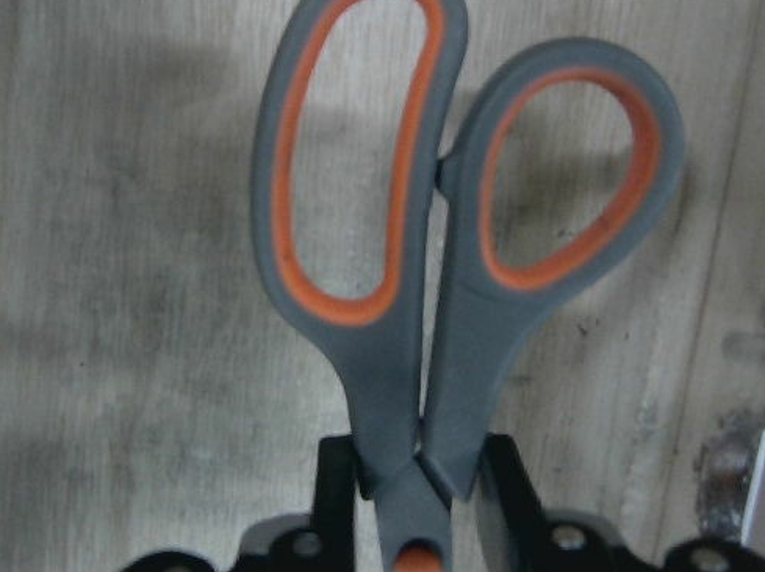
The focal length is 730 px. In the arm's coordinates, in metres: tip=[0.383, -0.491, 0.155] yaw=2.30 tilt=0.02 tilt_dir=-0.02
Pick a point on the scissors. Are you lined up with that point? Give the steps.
Scissors: pixel (418, 458)
Where the gripper would land: (415, 479)
Error right in the picture ≈ 0.000 m
Error up in the picture ≈ 0.012 m
Picture right, in the arm's axes = (cos(yaw), sin(yaw)) = (cos(2.30), sin(2.30)) = (-0.666, 0.746)
Picture up, in the arm's axes = (-sin(yaw), cos(yaw)) = (-0.746, -0.666)
Move = error right × picture right + error up × picture up = 0.000 × (-0.666, 0.746) + 0.012 × (-0.746, -0.666) = (-0.009, -0.008) m
Target = tip + move = (0.383, -0.491) + (-0.009, -0.008) = (0.374, -0.499) m
Distance to move = √((-0.009)² + (-0.008)²) = 0.012 m
Lined up (within 0.02 m)? 0.012 < 0.02, so yes
